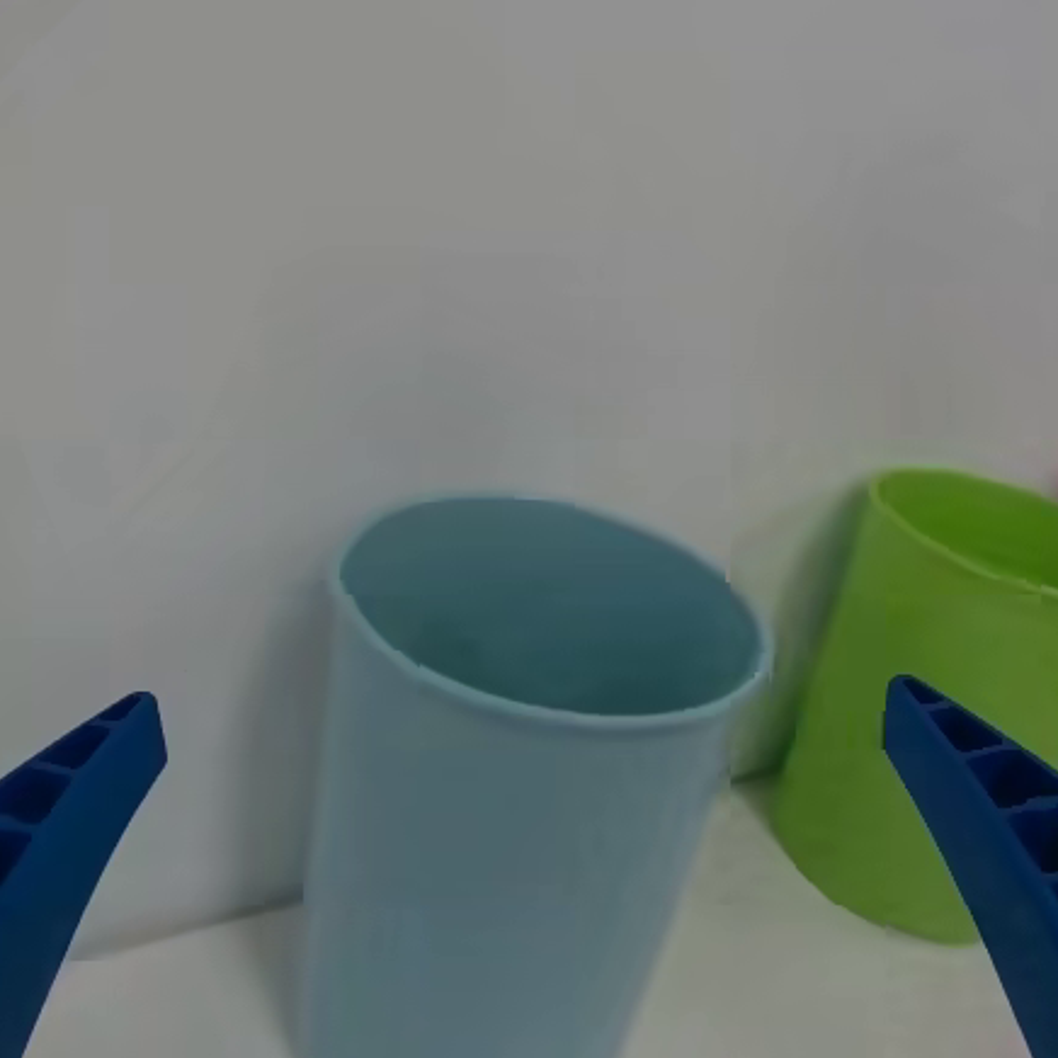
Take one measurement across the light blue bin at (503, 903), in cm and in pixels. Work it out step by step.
Physical size ≈ 14.5 cm
Opposite edges: (319, 770), (674, 908)
Size in the image = √((674 − 319)² + (908 − 770)²) = 381 px
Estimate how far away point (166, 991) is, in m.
0.418
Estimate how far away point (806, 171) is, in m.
0.466
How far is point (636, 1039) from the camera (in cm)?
43.6
